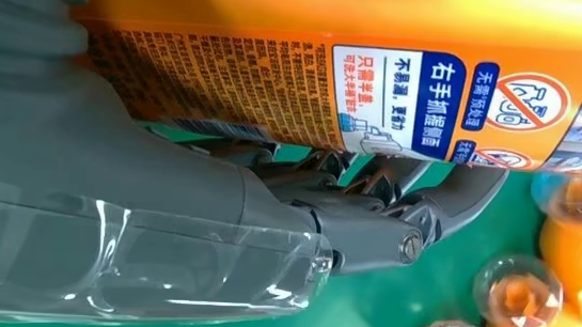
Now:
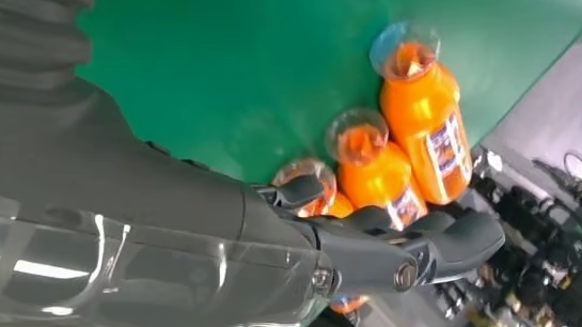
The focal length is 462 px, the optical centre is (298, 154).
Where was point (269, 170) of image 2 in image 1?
out of view
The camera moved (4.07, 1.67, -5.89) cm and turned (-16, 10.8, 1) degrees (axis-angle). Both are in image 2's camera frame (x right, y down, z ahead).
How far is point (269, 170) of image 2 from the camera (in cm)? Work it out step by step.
Match in image 1: out of view, so can't triangulate
Depth by eye ≈ 44.7 cm
